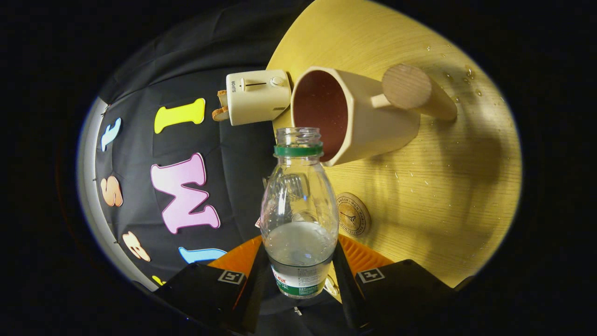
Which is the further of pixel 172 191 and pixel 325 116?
pixel 172 191

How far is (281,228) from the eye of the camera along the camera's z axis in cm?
9.3

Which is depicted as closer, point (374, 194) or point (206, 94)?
point (374, 194)

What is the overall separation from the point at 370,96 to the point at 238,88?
304 mm

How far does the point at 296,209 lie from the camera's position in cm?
9.1

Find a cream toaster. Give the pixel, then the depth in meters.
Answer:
(257, 96), 0.281 meters

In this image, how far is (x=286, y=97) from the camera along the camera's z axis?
0.308m

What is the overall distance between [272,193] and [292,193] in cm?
1.4

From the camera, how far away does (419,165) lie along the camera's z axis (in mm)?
129

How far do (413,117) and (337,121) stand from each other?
0.239ft

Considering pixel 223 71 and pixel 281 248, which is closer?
pixel 281 248

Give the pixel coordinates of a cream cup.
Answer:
[354, 121]

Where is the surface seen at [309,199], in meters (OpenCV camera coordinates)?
(0.005, 0.018, 0.092)

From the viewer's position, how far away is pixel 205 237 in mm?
523

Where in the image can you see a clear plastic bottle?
(299, 210)

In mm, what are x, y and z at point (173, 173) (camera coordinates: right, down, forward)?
(-568, -5, 495)

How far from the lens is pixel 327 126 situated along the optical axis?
13.5 cm

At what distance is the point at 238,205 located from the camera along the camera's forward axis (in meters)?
0.587

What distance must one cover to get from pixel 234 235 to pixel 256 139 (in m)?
0.493

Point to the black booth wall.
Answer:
[186, 61]

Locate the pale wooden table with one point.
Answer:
(443,186)

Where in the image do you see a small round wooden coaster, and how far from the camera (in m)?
(353, 213), 0.258 m

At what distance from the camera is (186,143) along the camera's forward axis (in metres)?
0.524
